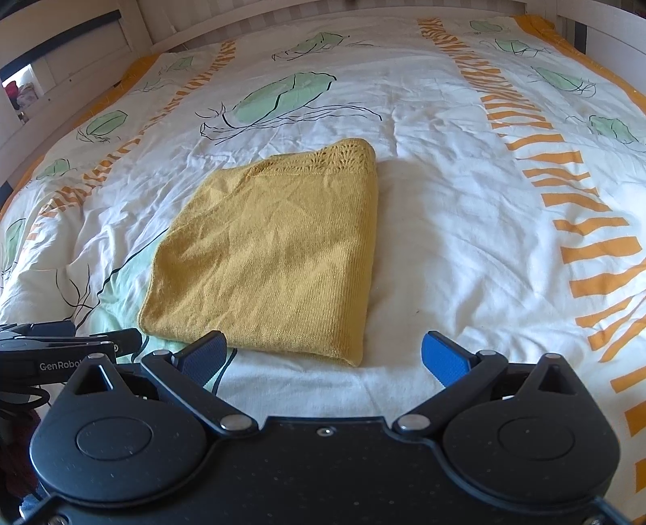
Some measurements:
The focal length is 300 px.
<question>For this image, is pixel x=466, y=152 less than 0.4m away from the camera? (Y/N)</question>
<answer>Y.</answer>
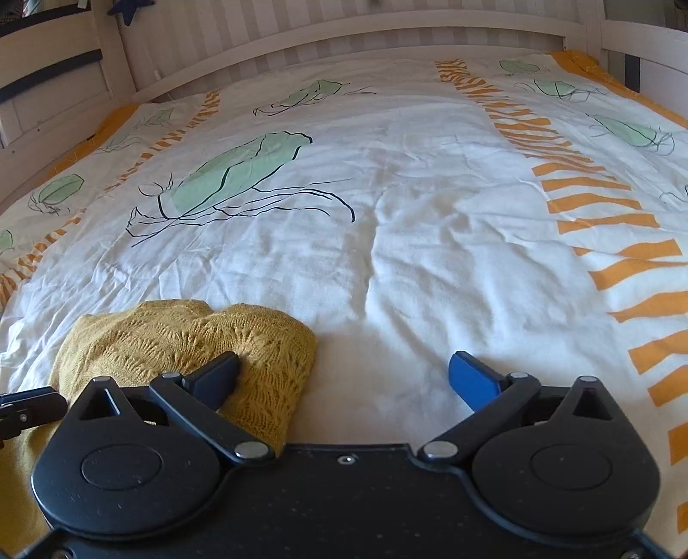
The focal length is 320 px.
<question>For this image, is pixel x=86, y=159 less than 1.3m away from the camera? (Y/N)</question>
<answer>Y.</answer>
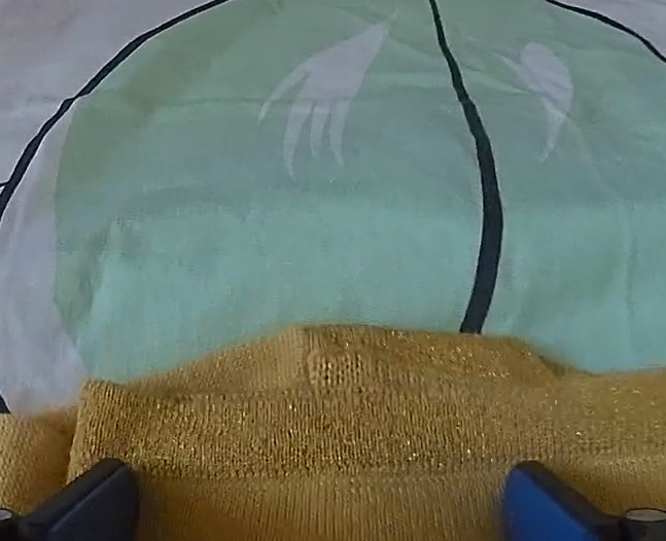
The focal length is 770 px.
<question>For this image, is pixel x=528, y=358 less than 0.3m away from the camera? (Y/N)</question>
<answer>Y.</answer>
